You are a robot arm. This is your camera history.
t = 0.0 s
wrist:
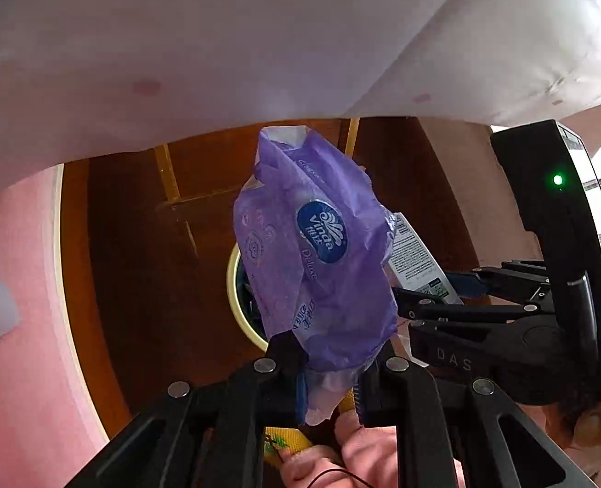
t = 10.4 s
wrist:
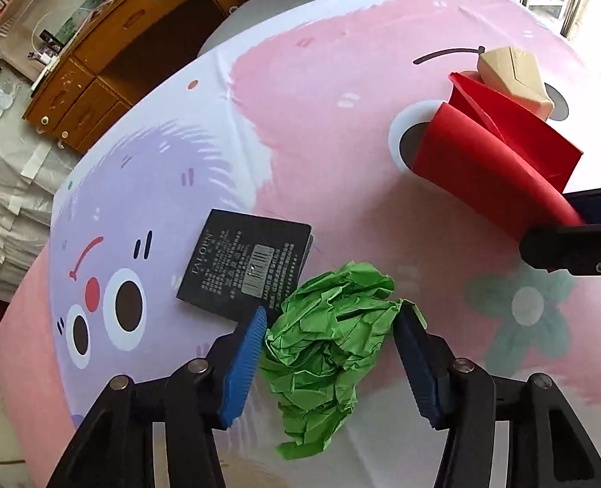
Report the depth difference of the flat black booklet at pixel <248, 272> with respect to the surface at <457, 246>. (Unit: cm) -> 2
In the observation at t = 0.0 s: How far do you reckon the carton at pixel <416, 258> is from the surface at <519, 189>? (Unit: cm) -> 9
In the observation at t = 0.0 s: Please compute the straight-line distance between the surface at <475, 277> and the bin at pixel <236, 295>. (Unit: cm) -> 30
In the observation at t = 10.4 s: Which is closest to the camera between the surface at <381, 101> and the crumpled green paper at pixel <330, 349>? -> crumpled green paper at pixel <330, 349>
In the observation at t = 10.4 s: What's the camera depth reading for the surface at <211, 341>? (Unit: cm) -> 16
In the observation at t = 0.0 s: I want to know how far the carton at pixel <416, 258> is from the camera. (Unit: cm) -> 15
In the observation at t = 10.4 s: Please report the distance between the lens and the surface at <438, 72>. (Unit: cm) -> 16
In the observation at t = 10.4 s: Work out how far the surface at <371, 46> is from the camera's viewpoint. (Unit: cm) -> 18
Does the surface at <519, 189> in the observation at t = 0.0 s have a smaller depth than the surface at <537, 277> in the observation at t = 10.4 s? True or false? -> True
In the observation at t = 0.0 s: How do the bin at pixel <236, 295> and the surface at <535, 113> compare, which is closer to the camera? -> surface at <535, 113>
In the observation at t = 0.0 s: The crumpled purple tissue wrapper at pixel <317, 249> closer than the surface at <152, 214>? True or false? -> True
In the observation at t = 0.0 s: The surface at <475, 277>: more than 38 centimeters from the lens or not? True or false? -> False
